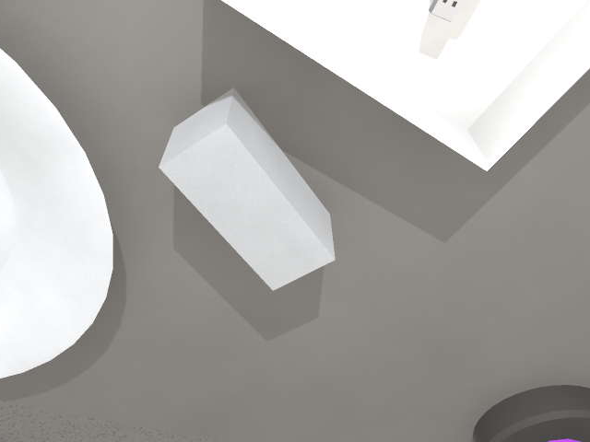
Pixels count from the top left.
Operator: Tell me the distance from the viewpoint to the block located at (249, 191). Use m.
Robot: Around 0.203 metres
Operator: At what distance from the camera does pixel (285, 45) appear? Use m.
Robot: Around 0.204 metres
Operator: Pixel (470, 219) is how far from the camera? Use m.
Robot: Around 0.253 metres
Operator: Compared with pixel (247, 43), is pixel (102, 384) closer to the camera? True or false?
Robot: False
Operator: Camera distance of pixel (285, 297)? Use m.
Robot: Around 0.281 metres
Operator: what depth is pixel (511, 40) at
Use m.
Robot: Around 0.202 metres
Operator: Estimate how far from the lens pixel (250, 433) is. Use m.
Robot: Around 0.352 metres
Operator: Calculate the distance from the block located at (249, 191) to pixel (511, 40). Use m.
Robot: Around 0.112 metres
